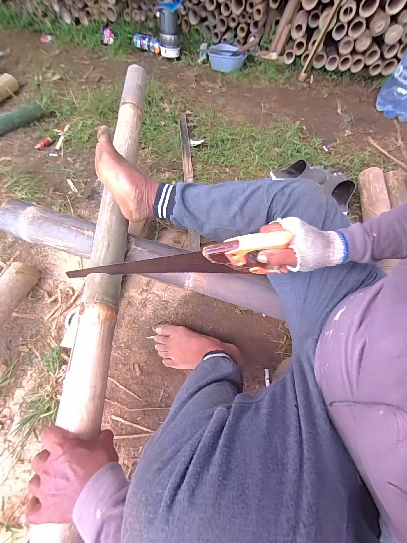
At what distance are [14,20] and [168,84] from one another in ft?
5.259

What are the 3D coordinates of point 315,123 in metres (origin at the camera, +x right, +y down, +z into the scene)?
(0.603, -0.793, 1.205)

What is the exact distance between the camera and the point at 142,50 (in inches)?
59.33

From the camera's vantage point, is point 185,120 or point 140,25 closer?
point 185,120

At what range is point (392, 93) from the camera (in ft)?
4.136

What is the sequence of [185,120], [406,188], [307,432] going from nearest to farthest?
[307,432]
[406,188]
[185,120]

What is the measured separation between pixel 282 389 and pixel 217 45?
193.7 centimetres

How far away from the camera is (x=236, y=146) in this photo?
1.058 m

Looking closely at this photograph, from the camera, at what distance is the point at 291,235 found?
0.342 metres

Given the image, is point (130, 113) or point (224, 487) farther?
point (130, 113)

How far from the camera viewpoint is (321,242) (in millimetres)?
341

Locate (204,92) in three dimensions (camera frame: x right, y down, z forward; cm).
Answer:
(0.7, -99.2, 124.6)

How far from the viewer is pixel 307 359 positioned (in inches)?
13.98

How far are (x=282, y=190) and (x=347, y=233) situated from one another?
0.175m

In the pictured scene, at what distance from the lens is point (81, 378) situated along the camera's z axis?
1.273ft

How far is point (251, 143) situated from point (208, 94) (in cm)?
43.1

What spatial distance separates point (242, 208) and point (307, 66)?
1504 mm

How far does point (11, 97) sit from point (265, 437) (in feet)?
5.750

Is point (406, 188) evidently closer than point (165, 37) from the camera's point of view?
Yes

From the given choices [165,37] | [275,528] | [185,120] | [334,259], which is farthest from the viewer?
[165,37]

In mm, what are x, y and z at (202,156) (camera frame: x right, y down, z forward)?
(-3, -503, 983)

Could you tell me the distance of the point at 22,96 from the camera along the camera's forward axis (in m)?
1.223

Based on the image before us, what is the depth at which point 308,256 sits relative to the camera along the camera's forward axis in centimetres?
33.7
